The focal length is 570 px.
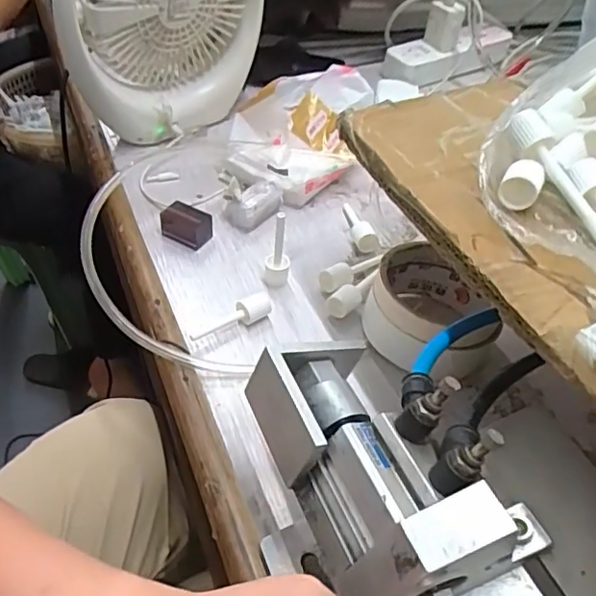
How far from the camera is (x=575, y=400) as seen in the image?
0.392 m

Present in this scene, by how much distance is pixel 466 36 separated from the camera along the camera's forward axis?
0.691 meters

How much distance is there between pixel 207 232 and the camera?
48.4 centimetres

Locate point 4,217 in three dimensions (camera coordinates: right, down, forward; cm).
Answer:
(-46.8, -12.8, 86.0)

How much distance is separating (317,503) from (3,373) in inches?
55.83

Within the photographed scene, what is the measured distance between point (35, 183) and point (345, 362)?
690mm

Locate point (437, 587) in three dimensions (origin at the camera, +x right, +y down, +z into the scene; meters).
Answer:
(0.053, 0.113, 0.227)

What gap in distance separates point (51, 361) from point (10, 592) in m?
1.087

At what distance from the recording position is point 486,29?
720 mm

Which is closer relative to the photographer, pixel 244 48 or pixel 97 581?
pixel 97 581

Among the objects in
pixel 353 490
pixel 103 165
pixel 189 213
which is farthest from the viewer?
pixel 103 165

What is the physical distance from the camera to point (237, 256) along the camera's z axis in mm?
468

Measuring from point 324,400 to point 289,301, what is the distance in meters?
0.165

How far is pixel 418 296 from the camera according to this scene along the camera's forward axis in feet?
1.474

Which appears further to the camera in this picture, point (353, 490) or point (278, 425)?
point (278, 425)

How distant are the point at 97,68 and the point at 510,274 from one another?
42.4 cm

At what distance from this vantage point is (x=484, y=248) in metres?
0.283

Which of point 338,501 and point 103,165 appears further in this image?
point 103,165

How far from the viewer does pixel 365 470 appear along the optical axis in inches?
9.34

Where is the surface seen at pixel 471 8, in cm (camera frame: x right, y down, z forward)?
(18.3, -31.3, 65.8)

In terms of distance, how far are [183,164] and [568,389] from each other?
37.8cm

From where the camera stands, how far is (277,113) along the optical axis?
52.9 cm

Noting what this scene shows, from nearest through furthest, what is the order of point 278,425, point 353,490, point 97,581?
1. point 97,581
2. point 353,490
3. point 278,425
